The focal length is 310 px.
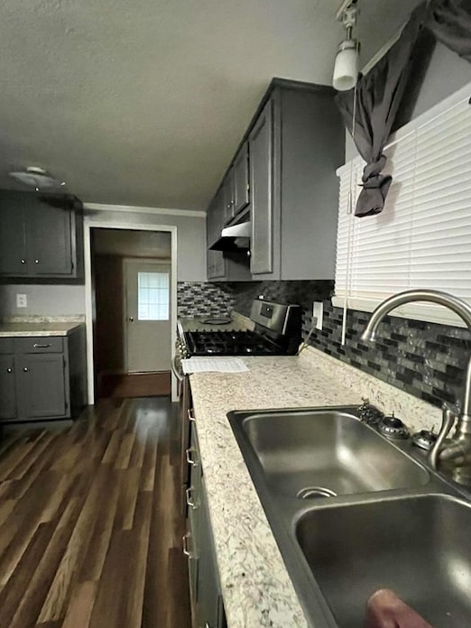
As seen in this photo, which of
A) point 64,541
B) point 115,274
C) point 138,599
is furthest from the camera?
point 115,274

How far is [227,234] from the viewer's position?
1896 millimetres

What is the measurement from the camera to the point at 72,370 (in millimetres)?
3171

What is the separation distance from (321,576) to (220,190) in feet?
8.82

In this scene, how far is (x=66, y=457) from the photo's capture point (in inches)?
99.4

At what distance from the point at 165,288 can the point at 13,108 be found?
3.65 m

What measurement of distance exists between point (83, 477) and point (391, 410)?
7.22 feet

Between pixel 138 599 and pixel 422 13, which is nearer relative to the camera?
pixel 422 13

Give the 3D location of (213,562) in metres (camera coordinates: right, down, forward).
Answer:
(-0.05, 0.53, 0.67)

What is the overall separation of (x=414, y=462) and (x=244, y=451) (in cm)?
44

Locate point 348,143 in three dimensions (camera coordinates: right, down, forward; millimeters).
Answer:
(508, -764, 1372)

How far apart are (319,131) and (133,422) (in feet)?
9.99

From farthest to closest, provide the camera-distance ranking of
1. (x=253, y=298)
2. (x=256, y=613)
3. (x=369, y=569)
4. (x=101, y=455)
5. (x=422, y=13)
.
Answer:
(x=253, y=298)
(x=101, y=455)
(x=422, y=13)
(x=369, y=569)
(x=256, y=613)

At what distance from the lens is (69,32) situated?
108 centimetres

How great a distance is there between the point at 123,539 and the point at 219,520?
1.49 m

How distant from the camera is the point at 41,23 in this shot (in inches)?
41.1

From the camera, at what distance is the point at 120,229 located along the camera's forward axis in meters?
3.59

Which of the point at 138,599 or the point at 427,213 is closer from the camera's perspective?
the point at 427,213

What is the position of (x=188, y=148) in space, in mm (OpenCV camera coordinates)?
(-312, -1092, 2022)

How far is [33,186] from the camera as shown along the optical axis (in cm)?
262

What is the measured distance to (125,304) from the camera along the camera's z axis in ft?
16.4

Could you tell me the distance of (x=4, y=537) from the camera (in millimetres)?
1699

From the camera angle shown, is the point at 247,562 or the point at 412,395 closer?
the point at 247,562
